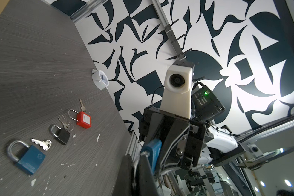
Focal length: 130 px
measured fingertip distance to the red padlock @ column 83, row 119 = 13.5 inches
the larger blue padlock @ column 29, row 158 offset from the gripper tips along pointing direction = 3.8 inches
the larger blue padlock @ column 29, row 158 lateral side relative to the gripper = left
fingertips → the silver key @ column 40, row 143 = 10.5 inches
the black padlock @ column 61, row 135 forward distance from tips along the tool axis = 6.9 inches
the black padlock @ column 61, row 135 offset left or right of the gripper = left by 7.0 inches
